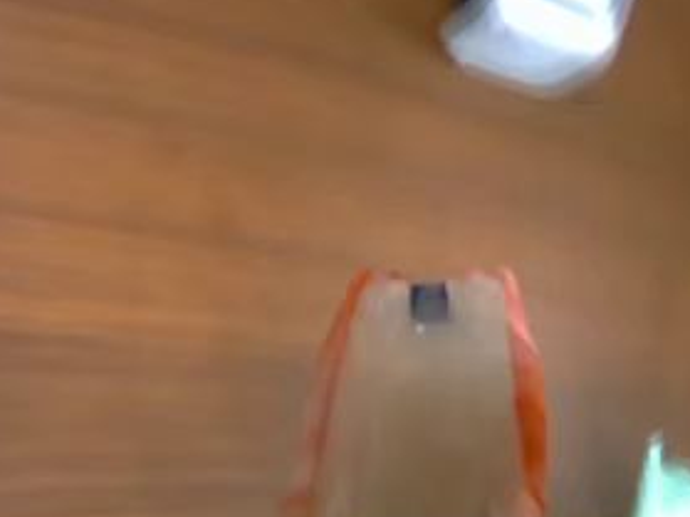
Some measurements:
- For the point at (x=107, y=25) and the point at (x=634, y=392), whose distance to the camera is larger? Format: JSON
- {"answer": "point at (x=634, y=392)"}
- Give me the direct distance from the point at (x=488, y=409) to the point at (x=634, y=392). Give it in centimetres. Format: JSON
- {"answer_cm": 48.1}
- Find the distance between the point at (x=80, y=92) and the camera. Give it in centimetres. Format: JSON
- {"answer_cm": 37.5}
